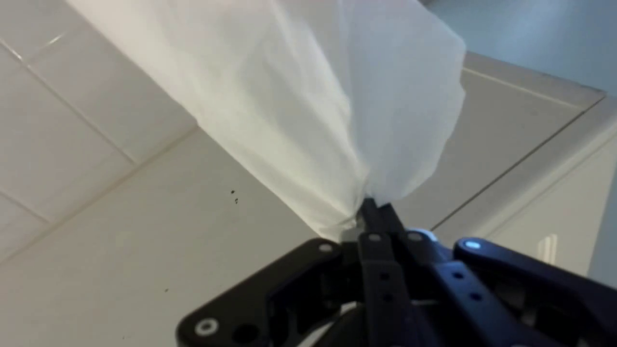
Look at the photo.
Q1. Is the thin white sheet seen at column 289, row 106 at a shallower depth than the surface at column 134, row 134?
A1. yes

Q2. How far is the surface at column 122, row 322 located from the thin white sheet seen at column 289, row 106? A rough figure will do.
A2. 0.21 m

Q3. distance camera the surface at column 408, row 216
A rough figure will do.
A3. 0.22 m

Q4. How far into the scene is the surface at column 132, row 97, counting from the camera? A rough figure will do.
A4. 0.37 m

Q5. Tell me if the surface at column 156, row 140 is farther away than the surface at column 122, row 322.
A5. yes

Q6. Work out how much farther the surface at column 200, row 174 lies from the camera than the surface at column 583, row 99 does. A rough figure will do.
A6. 0.12 m

